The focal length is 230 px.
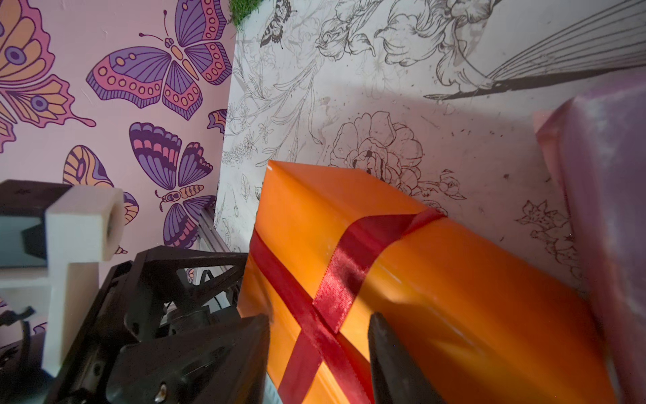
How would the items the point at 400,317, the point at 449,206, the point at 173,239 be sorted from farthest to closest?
1. the point at 173,239
2. the point at 449,206
3. the point at 400,317

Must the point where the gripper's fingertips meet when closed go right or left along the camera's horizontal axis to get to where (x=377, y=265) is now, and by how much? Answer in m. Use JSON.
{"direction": "right", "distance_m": 0.025}

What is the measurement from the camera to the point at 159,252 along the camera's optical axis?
183 mm

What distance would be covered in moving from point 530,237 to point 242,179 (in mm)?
401

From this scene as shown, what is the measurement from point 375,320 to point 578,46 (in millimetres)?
179

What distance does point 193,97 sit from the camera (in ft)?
1.614

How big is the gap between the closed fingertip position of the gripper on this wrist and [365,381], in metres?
0.033

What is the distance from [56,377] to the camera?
12.0 centimetres

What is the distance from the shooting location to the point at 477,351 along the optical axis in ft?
0.237

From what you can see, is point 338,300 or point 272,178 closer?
point 338,300

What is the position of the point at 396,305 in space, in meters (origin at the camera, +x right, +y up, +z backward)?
(0.032, -0.040, -0.091)

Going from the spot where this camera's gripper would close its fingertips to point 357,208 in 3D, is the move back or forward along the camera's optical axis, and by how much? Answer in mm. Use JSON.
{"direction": "forward", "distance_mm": 31}

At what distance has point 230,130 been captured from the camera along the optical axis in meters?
0.459

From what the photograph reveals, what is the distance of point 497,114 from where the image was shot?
15.4 cm

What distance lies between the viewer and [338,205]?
0.122m

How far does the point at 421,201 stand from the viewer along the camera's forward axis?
19.3cm

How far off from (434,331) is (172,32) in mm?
578

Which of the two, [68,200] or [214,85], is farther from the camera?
[214,85]

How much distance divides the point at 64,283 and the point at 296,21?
334 mm

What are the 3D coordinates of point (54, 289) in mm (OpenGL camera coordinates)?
(-125, -40, -107)

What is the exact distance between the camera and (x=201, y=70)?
1.582ft

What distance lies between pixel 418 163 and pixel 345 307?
0.442 feet

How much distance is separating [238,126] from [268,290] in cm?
35.1

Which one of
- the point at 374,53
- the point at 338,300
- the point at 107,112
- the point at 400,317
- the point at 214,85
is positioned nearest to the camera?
the point at 400,317

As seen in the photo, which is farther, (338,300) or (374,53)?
(374,53)

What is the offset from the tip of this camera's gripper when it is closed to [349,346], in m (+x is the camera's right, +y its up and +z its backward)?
(0.015, -0.015, -0.012)

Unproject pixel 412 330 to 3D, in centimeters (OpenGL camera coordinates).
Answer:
(3.7, -4.7, -8.7)
